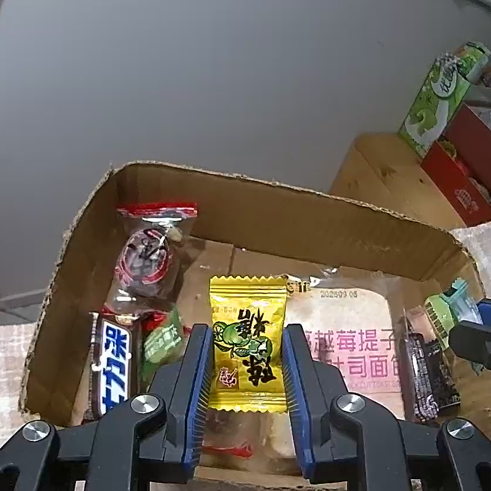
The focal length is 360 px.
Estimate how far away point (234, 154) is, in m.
0.74
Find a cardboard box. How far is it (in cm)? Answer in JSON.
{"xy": [252, 218], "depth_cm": 25.0}
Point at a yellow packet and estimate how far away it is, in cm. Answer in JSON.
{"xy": [249, 308], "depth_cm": 12.3}
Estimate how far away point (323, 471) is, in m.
0.07
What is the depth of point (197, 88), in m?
0.57
